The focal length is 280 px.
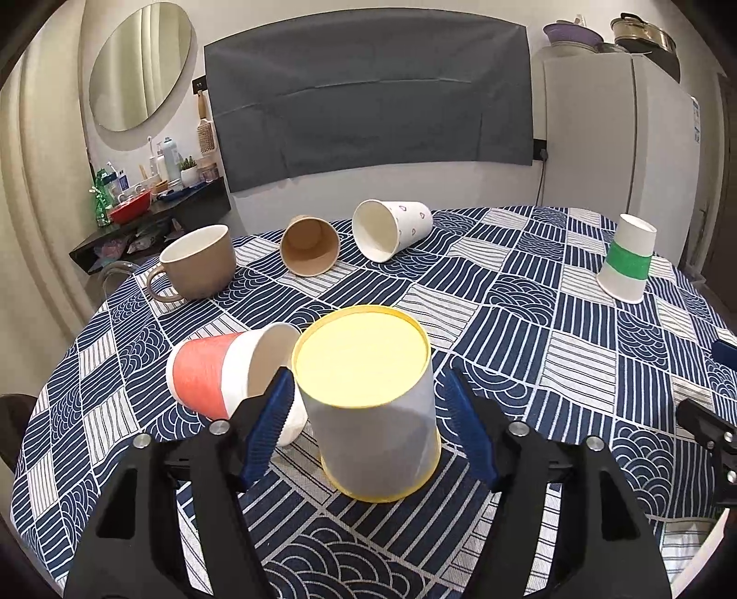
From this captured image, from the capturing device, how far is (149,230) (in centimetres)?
70.5

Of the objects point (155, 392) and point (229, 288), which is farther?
point (229, 288)

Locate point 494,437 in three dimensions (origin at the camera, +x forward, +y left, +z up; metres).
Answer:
(0.069, -0.036, -0.039)

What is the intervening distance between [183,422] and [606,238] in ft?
2.112

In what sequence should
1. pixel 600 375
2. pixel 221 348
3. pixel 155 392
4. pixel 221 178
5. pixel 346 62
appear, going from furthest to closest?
1. pixel 221 178
2. pixel 346 62
3. pixel 155 392
4. pixel 600 375
5. pixel 221 348

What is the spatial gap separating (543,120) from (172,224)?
4.629ft

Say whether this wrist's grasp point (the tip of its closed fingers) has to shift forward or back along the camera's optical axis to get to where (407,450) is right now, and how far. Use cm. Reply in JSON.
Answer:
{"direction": "back", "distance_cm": 2.6}

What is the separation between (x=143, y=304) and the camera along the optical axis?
0.325 metres

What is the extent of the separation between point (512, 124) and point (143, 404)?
3.993 ft

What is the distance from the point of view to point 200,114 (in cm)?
71.0

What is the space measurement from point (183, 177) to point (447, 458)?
1.100 m

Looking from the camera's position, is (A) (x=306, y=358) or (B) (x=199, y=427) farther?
(B) (x=199, y=427)

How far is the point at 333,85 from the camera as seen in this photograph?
2.339 ft

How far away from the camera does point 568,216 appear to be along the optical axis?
1.428 ft

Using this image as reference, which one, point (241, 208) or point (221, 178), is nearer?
point (221, 178)

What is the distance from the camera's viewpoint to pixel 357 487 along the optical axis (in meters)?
0.121

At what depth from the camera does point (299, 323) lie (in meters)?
0.263

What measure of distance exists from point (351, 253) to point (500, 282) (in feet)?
0.629

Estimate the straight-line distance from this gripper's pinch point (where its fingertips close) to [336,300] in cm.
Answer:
16.5

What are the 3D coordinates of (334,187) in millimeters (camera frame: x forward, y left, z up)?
(924, 114, 391)

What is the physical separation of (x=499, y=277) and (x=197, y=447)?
12.41 inches

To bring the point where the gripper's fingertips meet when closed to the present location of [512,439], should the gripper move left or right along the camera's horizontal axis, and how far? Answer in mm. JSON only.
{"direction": "right", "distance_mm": 41}

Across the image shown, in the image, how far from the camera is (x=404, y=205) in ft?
1.074

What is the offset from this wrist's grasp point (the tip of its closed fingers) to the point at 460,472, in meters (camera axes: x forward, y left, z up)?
(0.007, -0.054, -0.065)

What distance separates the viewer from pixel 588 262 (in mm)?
303

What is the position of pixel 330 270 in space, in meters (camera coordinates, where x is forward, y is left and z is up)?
(0.339, 0.045, 0.036)

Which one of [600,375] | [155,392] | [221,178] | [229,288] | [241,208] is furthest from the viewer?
[241,208]
